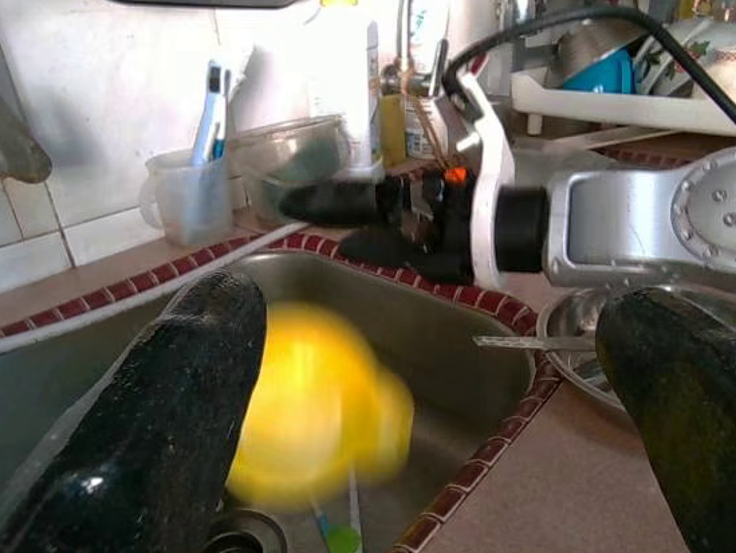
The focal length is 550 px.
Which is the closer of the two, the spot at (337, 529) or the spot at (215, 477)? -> spot at (215, 477)
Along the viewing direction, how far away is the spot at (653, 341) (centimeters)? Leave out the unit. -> 8.4
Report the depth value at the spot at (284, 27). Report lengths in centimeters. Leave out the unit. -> 59.8
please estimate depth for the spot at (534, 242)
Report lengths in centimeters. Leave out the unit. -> 25.8
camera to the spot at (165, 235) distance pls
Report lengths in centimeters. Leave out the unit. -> 53.1
